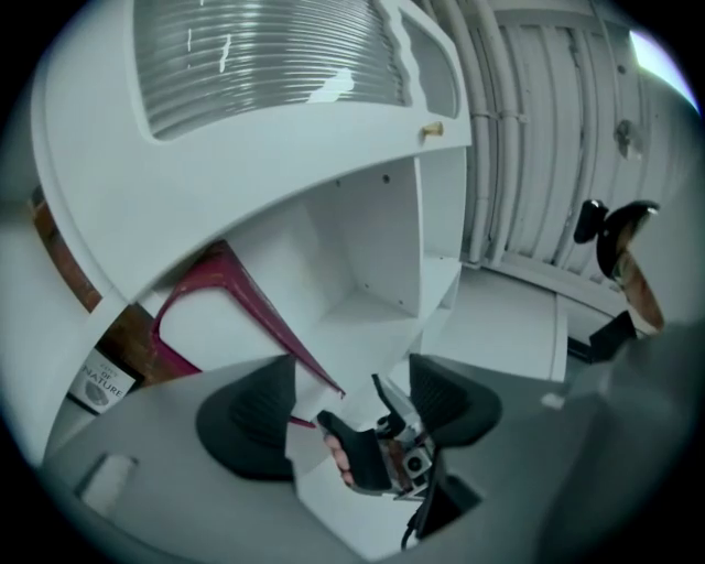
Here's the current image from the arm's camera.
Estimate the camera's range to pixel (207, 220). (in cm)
Somewhere near 6.9 cm.
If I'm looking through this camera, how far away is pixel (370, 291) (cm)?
The depth is 53.3 cm.
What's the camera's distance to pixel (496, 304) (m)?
Depth: 1.035 m.
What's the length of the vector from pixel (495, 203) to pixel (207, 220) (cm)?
It's about 176.3 cm.
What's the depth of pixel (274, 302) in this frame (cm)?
38.3 cm.
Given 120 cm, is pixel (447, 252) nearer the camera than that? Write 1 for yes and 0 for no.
1
